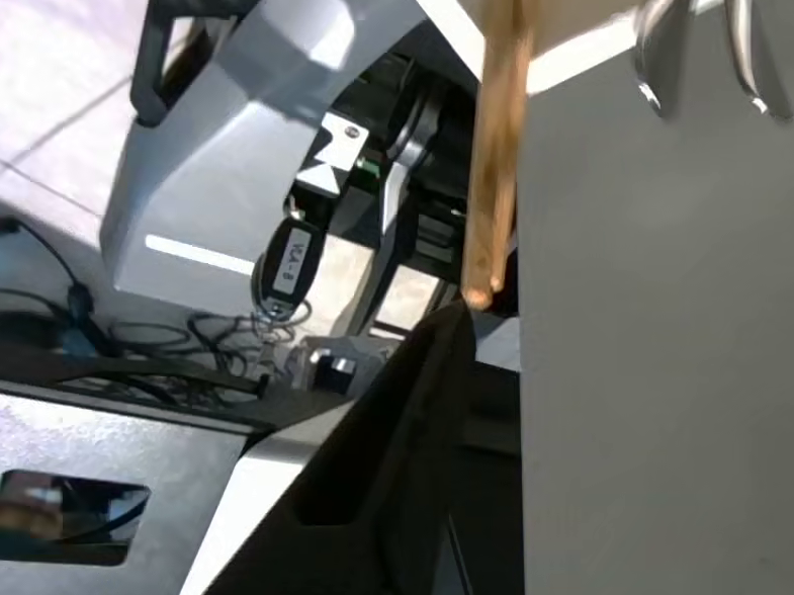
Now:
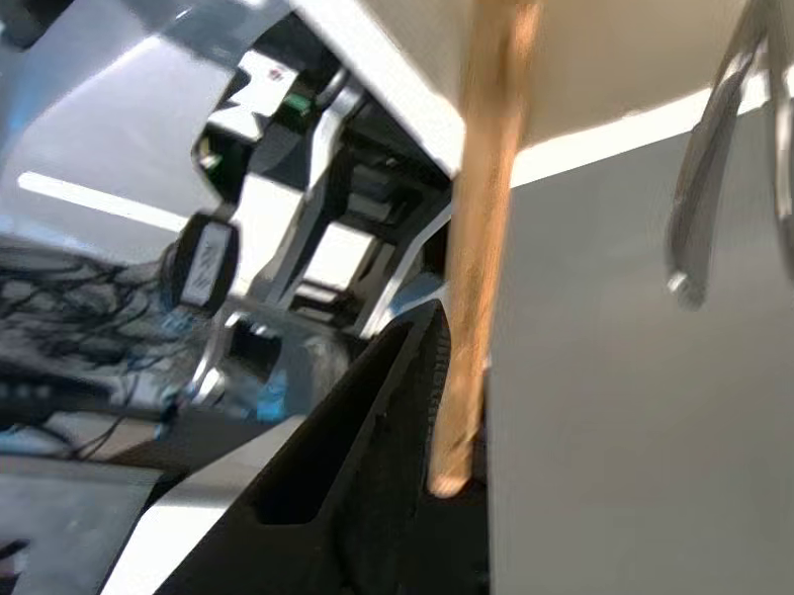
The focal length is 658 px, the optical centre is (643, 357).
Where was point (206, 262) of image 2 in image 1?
[292, 259]
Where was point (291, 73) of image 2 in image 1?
[364, 131]
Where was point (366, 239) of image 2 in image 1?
[433, 281]
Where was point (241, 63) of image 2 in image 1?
[323, 122]
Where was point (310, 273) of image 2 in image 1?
[383, 315]
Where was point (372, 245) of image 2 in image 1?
[438, 286]
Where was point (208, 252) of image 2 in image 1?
[294, 250]
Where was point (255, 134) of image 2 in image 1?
[335, 189]
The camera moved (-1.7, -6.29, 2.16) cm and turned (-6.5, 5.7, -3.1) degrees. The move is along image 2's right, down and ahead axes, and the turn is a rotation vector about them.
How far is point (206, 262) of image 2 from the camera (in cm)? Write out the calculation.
Same point in image 1: (292, 259)
Lens distortion: small
With the camera's turn undone = (292, 259) rotated by (6.5, -5.7, 3.1) degrees = (201, 150)
Disparity in y = 150 - 262 = -112 px
Pixels from centre = 150 - 357 = -207 px
Depth = (focal length * move down - pixels from centre * move ahead) / disparity = (658 * (-6.29) - (-207) * 2.16) / (-112) = (-4138.82 - (-447.12)) / (-112) = -3691.7 / (-112) = 33.0 cm
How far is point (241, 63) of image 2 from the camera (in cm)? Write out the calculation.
Same point in image 1: (323, 122)
Lens distortion: small
With the camera's turn undone = (323, 122) rotated by (6.5, -5.7, 3.1) degrees = (235, -4)
Disparity in y = -4 - 63 = -67 px
Pixels from centre = -4 - 357 = -361 px
Depth = (focal length * move down - pixels from centre * move ahead) / disparity = (658 * (-6.29) - (-361) * 2.16) / (-67) = (-4138.82 - (-779.76)) / (-67) = -3359.06 / (-67) = 50.1 cm
